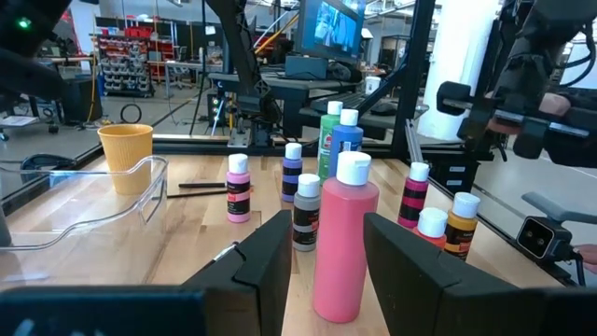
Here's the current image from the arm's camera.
Question: Quick check: fingertips to the pink bottle at (237, 175), along the approach axis, how far (mm)? Reply in plain English.
Answer: Roughly 308 millimeters ahead of the tips.

Question: Which direction, left or right, aligns the end effector with the pink bottle at (237, 175)? Reply in plain English.
Answer: Confirmed: left.

Question: In the gripper frame, how far must I translate up or down so I'm aligned with the red-orange bottle at (430, 229) (mm)? Reply in plain English.
Answer: 103 millimeters down.

Question: How far to go forward till I'm level with the red-orange bottle at (430, 229) (mm)? Reply in plain English.
Answer: About 168 millimeters, forward only.

Question: Left of the end effector or right of it, where's the red-orange bottle at (430, 229)? Reply in plain English.
Answer: Pretty sure it's right.

